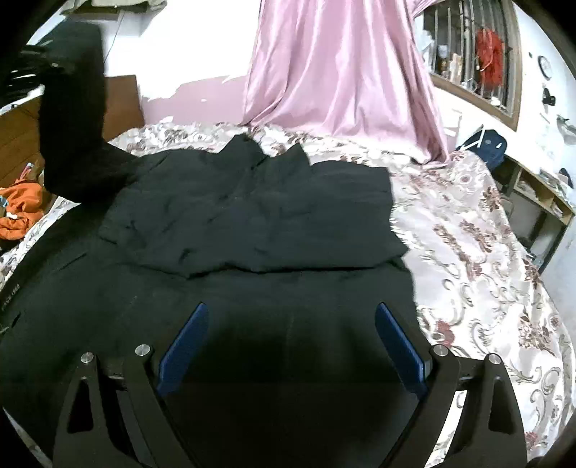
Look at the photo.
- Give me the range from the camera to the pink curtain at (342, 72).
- 33.5 inches
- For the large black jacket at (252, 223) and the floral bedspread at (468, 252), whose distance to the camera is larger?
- the floral bedspread
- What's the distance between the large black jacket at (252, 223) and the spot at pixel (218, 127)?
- 34.3 inches
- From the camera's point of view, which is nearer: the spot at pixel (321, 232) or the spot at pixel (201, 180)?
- the spot at pixel (321, 232)
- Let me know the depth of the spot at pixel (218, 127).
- 36.0 inches
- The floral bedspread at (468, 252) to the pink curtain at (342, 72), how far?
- 39.7 inches
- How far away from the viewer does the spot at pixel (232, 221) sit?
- 11.2 inches
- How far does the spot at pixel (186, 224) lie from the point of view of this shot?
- 10.7 inches
